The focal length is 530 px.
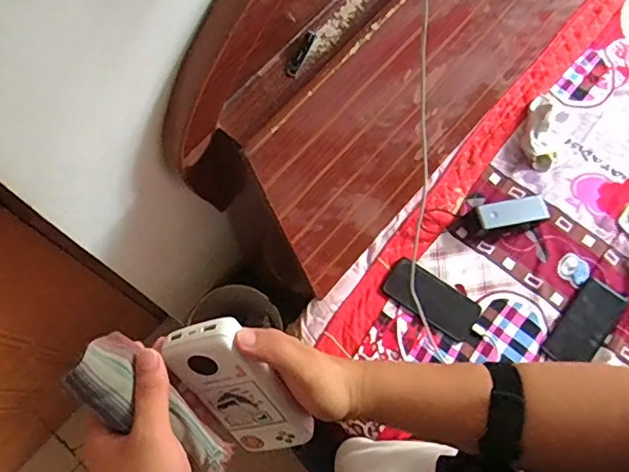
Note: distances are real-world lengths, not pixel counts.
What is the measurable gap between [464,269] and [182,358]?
0.697 metres

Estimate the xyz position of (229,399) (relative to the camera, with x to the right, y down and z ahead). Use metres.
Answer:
(-0.068, 0.130, 0.416)

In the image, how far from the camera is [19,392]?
920 mm

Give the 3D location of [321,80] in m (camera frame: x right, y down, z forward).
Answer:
(0.006, -0.186, 0.633)

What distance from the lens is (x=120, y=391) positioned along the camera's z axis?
1.115 ft

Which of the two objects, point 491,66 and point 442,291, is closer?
point 442,291

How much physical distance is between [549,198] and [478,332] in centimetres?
29.5

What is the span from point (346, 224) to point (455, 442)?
0.634 metres

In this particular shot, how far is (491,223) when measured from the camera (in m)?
0.962

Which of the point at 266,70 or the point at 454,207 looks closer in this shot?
the point at 266,70

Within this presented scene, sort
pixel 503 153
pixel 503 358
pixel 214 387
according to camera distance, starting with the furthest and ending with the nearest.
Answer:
pixel 503 153
pixel 503 358
pixel 214 387

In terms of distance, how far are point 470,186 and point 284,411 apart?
0.713 metres

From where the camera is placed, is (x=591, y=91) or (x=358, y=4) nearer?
(x=358, y=4)

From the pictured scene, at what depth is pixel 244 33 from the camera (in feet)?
1.750

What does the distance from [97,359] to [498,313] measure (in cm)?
78.2

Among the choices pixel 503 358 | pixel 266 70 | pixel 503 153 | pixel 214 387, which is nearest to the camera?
pixel 214 387

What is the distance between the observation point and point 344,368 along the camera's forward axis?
0.421 meters

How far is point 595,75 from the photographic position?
1.126 meters

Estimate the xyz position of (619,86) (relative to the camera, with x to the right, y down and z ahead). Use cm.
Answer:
(60.5, -30.1, 112.8)

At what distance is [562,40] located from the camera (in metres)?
1.139

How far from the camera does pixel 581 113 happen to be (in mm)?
1096

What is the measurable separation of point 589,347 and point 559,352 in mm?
56

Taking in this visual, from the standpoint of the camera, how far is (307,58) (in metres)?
0.656
